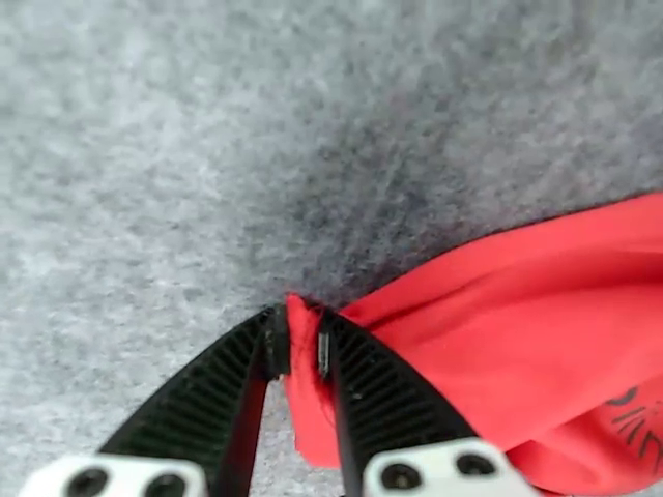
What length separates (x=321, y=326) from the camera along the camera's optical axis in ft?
0.382

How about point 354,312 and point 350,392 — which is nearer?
point 350,392

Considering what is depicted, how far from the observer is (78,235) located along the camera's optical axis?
97 mm

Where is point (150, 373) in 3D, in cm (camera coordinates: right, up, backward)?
(-4.5, -3.5, -12.7)

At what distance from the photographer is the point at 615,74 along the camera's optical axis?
9.4 centimetres

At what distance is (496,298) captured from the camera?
12.3 cm

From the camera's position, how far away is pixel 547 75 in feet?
0.301

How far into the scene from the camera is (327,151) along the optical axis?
9.4 centimetres

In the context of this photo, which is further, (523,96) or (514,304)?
(514,304)

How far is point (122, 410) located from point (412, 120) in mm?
112

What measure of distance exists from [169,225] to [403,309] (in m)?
0.061

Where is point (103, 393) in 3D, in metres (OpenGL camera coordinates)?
(-0.059, -0.041, -0.129)

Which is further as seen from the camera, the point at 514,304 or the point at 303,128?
the point at 514,304

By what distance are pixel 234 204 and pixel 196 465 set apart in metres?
0.049

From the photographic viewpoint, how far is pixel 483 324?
0.128 meters

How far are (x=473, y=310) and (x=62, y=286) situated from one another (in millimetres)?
100

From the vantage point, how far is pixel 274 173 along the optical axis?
0.095 m

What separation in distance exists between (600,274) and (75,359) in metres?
0.135

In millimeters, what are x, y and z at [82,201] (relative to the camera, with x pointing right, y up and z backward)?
(-46, 8, -93)

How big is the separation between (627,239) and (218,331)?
0.103 metres

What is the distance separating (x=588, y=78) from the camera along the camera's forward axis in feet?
0.307
